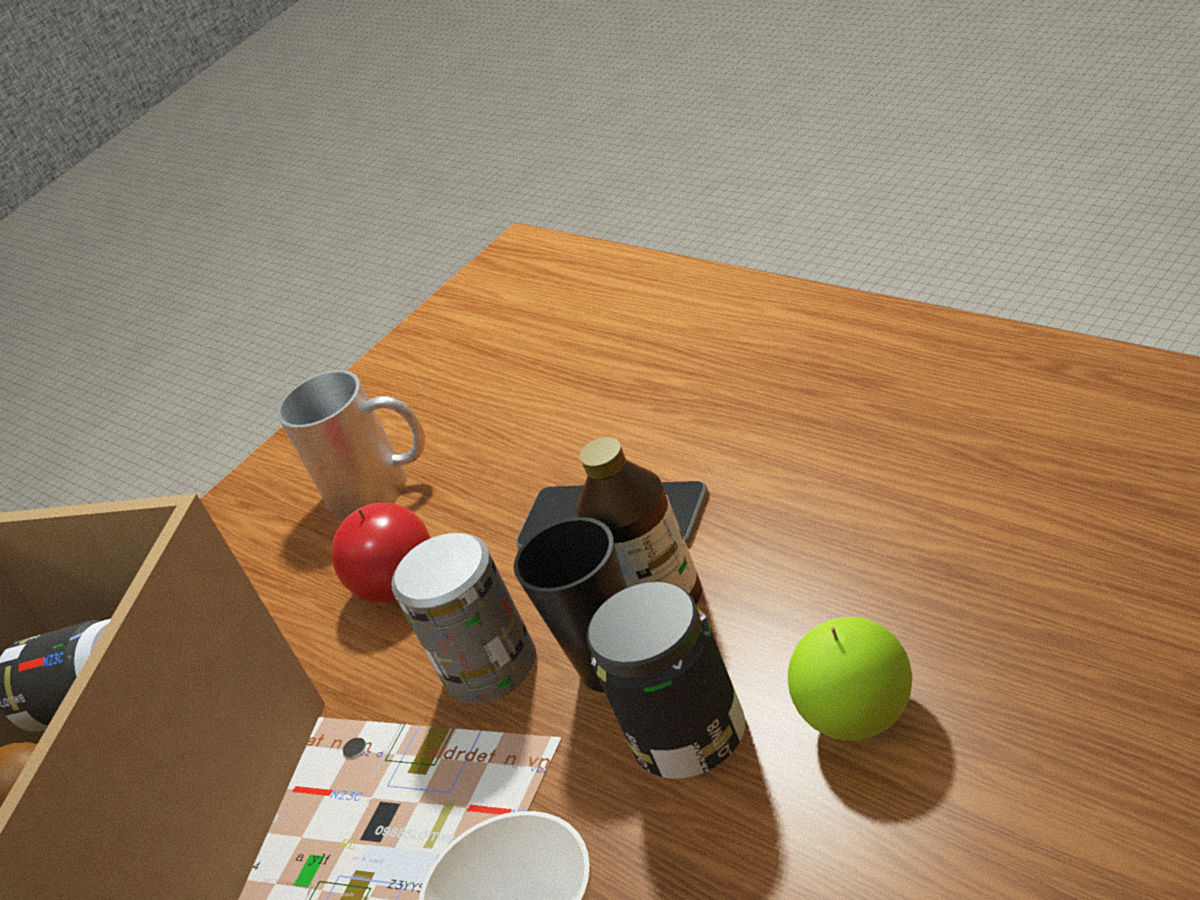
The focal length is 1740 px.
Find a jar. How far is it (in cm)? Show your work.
Position in the image: (665, 680)
Edges: (627, 588), (701, 772)
Size in pixels = sqrt((701 - 627)^2 + (772 - 588)^2) = 198 px
Physical size ≈ 13.2 cm
Depth = focal length * physical size / size in pixels = 1740 * 13.2 / 198 = 116.0 cm
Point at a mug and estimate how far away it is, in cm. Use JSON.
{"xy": [347, 441], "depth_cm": 145.4}
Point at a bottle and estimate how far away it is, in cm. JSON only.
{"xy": [636, 518], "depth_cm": 121.6}
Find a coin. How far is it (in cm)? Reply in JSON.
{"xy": [354, 747], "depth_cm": 127.8}
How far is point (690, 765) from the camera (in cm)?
114.3
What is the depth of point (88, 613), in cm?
130.2
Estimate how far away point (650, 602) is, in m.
1.13
